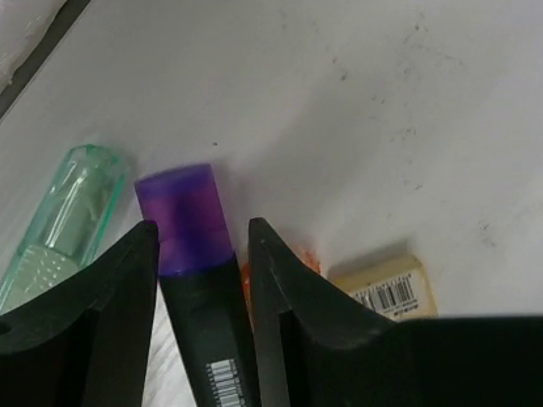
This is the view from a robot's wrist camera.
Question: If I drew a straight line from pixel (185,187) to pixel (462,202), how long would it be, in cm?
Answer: 10.0

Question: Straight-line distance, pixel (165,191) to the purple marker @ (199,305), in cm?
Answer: 4.0

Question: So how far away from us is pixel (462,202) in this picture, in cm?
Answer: 19.2

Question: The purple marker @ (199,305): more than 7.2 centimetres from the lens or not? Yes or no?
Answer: yes

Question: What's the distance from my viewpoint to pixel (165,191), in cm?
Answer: 16.1

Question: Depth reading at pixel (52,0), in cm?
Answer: 15.3

